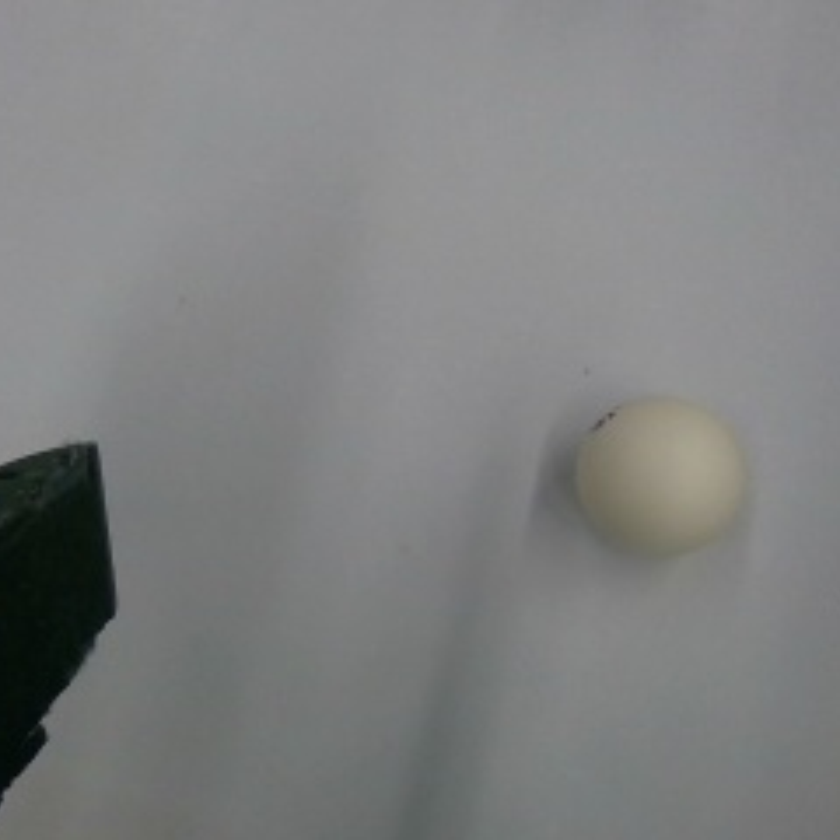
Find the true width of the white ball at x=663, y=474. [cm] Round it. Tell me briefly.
About 4 centimeters across.
